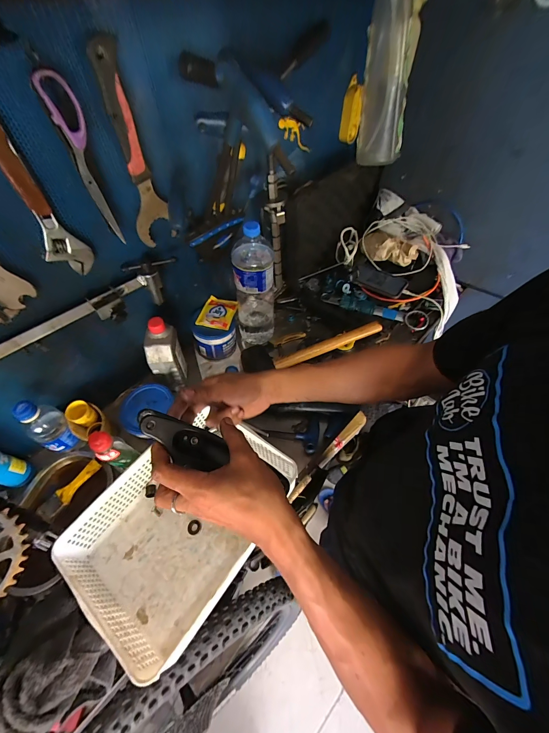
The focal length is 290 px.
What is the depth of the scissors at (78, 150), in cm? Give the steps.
Edges: (34, 68), (126, 242)
True size across the line of sight ≈ 25.8 cm
Apparent size = sqrt((126 - 34)^2 + (242 - 68)^2) = 197 px
Distance from the camera = focal length * true size / apparent size = 290 * 25.8 / 197 = 38.0 cm
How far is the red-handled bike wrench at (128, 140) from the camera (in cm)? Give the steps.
Edges: (97, 34), (155, 245)
True size across the line of sight ≈ 31.9 cm
Apparent size = sqrt((155 - 97)^2 + (245 - 34)^2) = 219 px
Distance from the camera = focal length * true size / apparent size = 290 * 31.9 / 219 = 42.2 cm
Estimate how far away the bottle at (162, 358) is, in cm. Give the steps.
Edges: (152, 317), (176, 390)
True size across the line of sight ≈ 16.4 cm
Apparent size = sqrt((176 - 152)^2 + (390 - 317)^2) = 77 px
Distance from the camera = focal length * true size / apparent size = 290 * 16.4 / 77 = 61.8 cm
